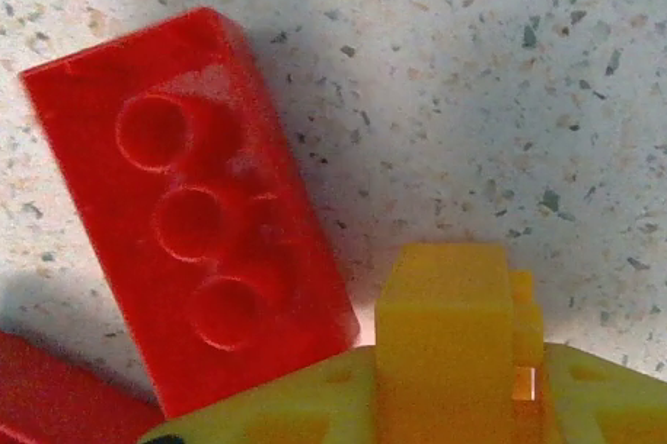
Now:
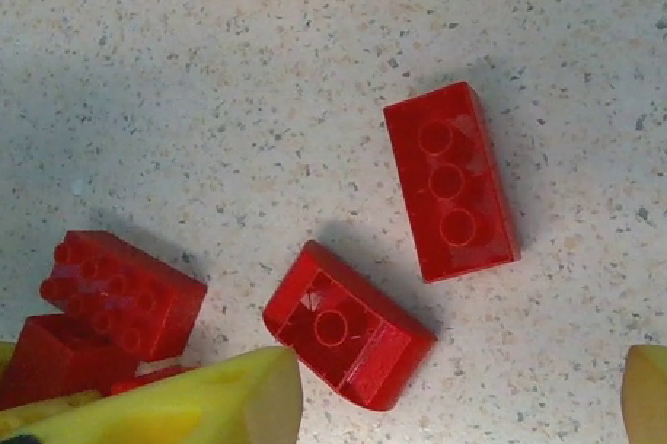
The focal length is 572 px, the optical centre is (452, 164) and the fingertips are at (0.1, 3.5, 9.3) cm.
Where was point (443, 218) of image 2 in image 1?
[195, 299]
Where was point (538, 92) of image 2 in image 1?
out of view
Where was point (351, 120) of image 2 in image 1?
out of view
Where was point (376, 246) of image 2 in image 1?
[101, 308]
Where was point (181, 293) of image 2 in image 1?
out of view
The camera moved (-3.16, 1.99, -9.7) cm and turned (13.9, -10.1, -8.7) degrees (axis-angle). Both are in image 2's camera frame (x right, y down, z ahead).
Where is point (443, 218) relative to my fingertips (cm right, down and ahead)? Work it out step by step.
Match in image 1: (195, 299)
Lens distortion: small
Corrected for the turn = (195, 299) rotated by (-13.9, 10.1, 8.7) degrees = (265, 407)
Shift in y = 407 - 218 = 189 px
Pixels from centre = 407 - 164 = 243 px
Depth = (focal length · move down - pixels from centre · move ahead) / shift = (572 · 1.99 - 243 · (-9.7)) / 189 = (1138.28 - (-2357.1)) / 189 = 3495.38 / 189 = 18.5 cm
Right of the camera = (x - centre x) · depth / focal length = (443 - 452) · 18.5 / 572 = -0.3 cm
Down from the camera = (y - centre y) · depth / focal length = (218 - 164) · 18.5 / 572 = 1.7 cm
From the fingertips = (right, down, depth) - fingertips = (-0.3, 1.7, 18.5) - (0.1, 3.5, 9.3) = (-0.4, -1.8, 9.2) cm
Would the fingertips close on that exact spot? no
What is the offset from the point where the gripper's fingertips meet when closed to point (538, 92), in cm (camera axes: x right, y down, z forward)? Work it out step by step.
Match in image 1: out of view, so can't triangulate
Depth by eye ≈ 21.3 cm
Right of the camera = (x - centre x) · depth / focal length = (538 - 452) · 21.3 / 572 = 3.2 cm
Down from the camera = (y - centre y) · depth / focal length = (92 - 164) · 21.3 / 572 = -2.7 cm
From the fingertips = (right, down, depth) - fingertips = (3.2, -2.7, 21.3) - (0.1, 3.5, 9.3) = (3.1, -6.2, 12.0) cm
Would the fingertips close on that exact spot? no
